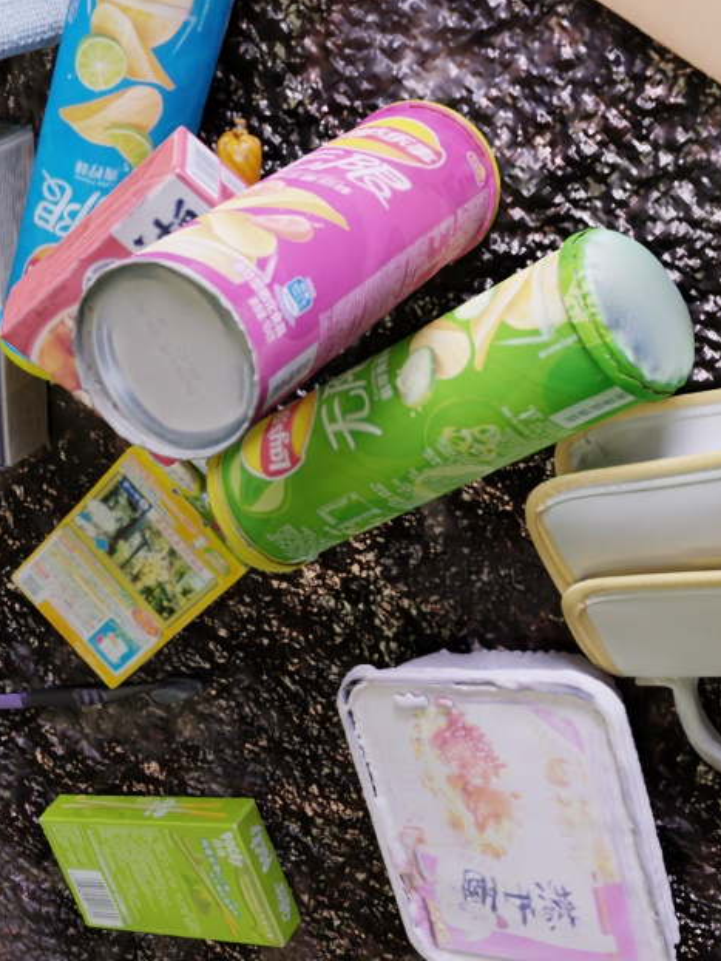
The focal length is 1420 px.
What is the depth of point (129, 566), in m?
0.746
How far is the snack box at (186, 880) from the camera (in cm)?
85.6
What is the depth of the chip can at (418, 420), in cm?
60.1
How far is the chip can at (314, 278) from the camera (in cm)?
52.2
